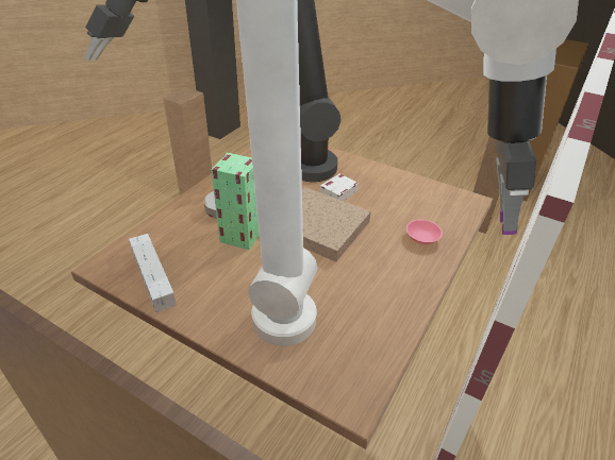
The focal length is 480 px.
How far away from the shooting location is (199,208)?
3.958ft

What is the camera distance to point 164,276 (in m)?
0.967

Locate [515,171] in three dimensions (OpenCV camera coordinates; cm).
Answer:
(23.1, -6.5, 53.0)

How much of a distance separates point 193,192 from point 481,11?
0.934 m

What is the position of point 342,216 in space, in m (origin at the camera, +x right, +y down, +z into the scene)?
(0.083, -0.033, 1.141)

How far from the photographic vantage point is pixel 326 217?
113.6cm

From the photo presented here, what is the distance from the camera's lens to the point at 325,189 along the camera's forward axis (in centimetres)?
124.4

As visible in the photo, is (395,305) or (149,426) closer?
(149,426)

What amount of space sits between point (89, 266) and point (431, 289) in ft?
2.412

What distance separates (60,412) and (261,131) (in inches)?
26.22

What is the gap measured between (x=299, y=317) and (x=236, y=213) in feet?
0.913

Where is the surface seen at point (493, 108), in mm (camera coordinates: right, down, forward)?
(212, -139, 543)

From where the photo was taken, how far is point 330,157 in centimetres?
134.7

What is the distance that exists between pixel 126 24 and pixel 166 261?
513mm

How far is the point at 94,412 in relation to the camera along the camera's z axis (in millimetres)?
755

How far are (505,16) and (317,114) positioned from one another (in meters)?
0.760

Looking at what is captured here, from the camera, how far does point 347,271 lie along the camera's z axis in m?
1.046

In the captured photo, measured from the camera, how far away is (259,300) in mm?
838

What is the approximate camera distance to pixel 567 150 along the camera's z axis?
0.434 m
